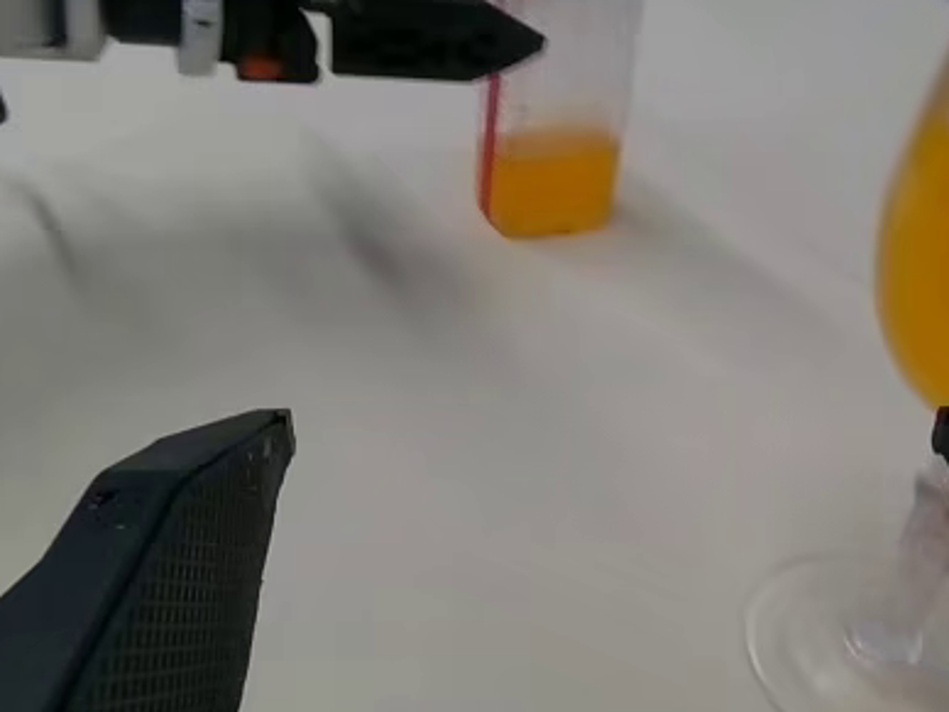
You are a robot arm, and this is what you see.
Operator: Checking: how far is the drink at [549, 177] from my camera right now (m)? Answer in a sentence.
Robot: Relative to the camera, the drink at [549, 177] sits at a depth of 0.412 m.
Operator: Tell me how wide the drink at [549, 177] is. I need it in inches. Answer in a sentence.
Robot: The drink at [549, 177] is roughly 2.3 in across.
